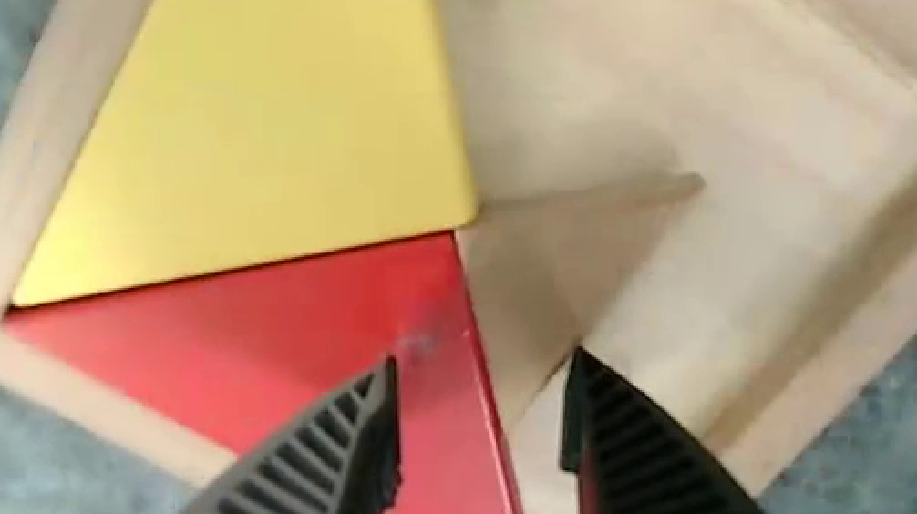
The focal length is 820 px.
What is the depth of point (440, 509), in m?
0.13
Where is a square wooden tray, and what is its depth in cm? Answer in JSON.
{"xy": [664, 6], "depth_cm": 10.5}
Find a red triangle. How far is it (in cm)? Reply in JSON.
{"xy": [226, 352], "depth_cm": 12.3}
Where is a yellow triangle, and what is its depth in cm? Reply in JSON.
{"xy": [274, 124], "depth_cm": 10.7}
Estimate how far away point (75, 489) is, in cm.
14.2
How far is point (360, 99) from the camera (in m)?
0.11
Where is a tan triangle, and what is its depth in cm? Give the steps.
Position in the image: (551, 257)
Edges: (485, 207), (608, 307)
Size in pixels = √((608 - 485)² + (307 - 207)²) = 159 px
Physical size ≈ 2.4 cm
Distance = focal length × physical size / size in pixels = 820 × 2.4 / 159 = 12.4 cm
